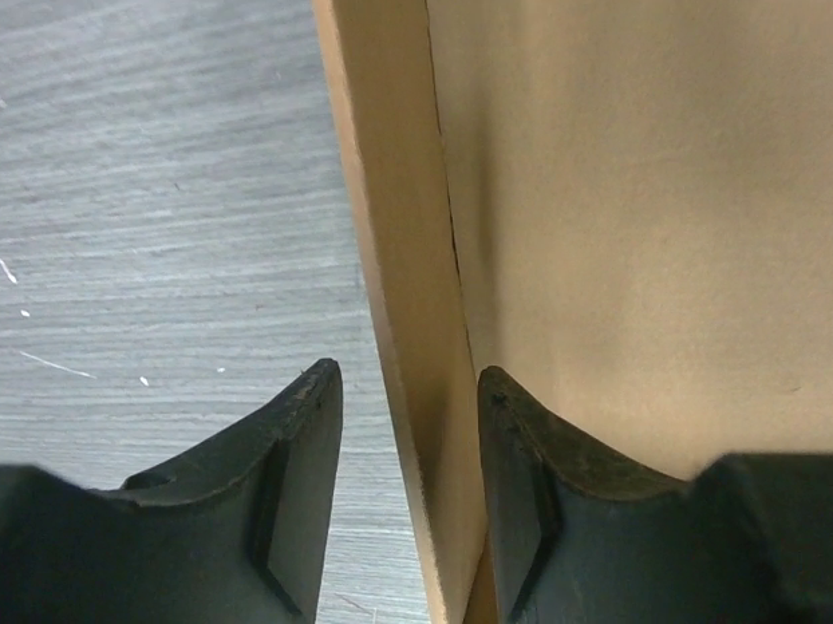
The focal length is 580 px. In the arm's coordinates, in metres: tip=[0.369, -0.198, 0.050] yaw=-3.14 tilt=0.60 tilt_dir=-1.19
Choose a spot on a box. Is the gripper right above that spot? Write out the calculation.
Box: pixel (663, 162)
Where the gripper would land: (406, 375)
Gap right in the image ≈ 0.060 m
Gap up in the image ≈ 0.053 m
Image right, in the arm's axes = (cos(yaw), sin(yaw)) = (cos(-3.14), sin(-3.14)) = (-1.000, -0.002)
Image up, in the arm's axes = (-sin(yaw), cos(yaw)) = (0.002, -1.000)
Move = gap right × image right + gap up × image up = 0.060 × (-1.000, -0.002) + 0.053 × (0.002, -1.000) = (-0.060, -0.053) m
New position = tip + move = (0.369, -0.198) + (-0.060, -0.053) = (0.309, -0.251) m
Length of the move = √((-0.060)² + (-0.053)²) = 0.080 m
Lined up (within 0.02 m)? 0.080 ≥ 0.02, so no
